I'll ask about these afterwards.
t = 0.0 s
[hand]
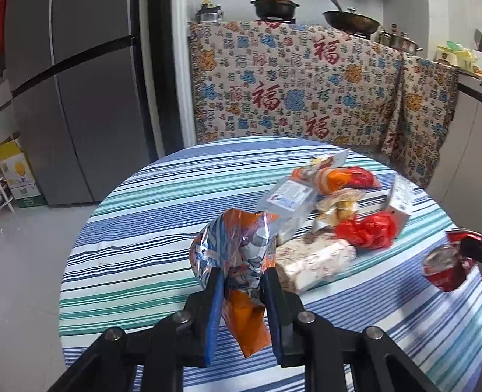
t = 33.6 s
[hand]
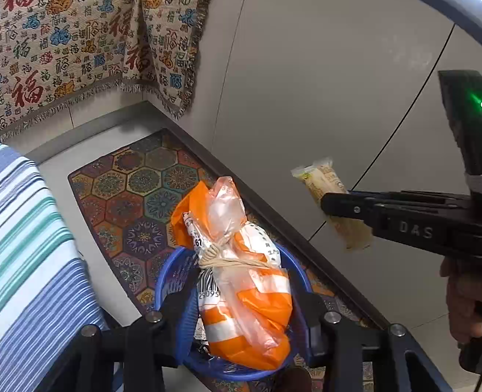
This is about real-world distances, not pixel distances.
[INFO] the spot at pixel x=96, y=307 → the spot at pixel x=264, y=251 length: 0.10 meters.
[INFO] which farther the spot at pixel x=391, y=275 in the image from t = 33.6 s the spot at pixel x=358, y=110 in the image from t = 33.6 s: The spot at pixel x=391, y=275 in the image from t = 33.6 s.
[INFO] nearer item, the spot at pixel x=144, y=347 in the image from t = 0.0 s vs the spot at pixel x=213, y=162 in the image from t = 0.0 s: The spot at pixel x=144, y=347 in the image from t = 0.0 s.
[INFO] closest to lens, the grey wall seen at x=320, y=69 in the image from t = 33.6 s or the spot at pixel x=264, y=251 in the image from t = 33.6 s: The spot at pixel x=264, y=251 in the image from t = 33.6 s.
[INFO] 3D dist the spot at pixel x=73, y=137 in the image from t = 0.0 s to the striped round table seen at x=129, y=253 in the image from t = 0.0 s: 0.98 meters.
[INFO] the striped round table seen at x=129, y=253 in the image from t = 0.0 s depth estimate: 0.26 meters.
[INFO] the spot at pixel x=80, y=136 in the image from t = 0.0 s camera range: 0.87 meters.
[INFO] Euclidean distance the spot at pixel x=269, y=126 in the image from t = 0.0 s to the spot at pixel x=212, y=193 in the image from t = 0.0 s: 0.70 meters.
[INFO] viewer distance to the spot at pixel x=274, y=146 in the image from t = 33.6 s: 0.55 meters.
